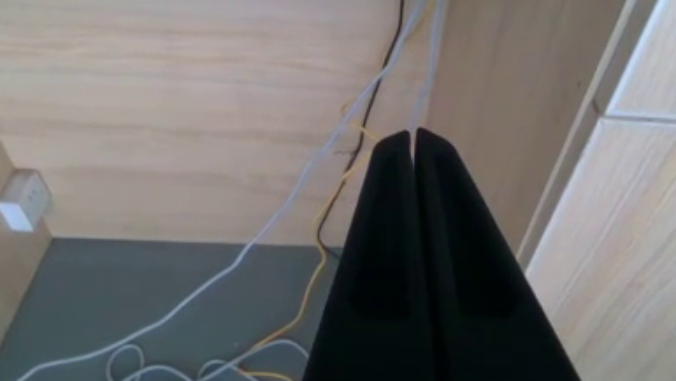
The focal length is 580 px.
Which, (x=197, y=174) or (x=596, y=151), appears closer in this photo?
(x=596, y=151)

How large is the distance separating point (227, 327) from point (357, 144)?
0.411 m

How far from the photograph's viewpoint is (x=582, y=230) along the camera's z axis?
0.396 metres

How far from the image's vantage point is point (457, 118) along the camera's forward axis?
69.2 cm

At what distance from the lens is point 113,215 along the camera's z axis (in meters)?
1.150

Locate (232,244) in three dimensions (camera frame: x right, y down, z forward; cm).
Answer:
(-21.5, 11.1, 117.2)

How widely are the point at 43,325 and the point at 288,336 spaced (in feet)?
1.464

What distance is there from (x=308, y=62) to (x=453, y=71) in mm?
243

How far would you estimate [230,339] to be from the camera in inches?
41.95

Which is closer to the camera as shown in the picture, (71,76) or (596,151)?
(596,151)

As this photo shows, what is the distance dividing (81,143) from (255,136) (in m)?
0.301

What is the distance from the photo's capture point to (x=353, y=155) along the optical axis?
1003 mm

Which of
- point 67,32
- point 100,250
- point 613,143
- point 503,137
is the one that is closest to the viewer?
point 613,143

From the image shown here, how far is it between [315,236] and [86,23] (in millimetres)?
562

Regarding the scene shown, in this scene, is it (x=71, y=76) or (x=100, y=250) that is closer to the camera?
(x=71, y=76)

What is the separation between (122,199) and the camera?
1.119 m

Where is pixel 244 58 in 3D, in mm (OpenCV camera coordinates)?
(-143, -194, 871)

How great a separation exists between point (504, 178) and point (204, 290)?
2.529 ft

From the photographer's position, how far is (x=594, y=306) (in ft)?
1.495

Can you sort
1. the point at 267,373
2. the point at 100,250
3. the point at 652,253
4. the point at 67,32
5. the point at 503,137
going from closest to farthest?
the point at 652,253, the point at 503,137, the point at 67,32, the point at 267,373, the point at 100,250

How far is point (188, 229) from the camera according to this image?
117.1 centimetres

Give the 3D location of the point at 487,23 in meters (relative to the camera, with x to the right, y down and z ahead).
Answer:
(0.145, -0.165, 0.569)

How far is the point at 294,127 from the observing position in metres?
0.961
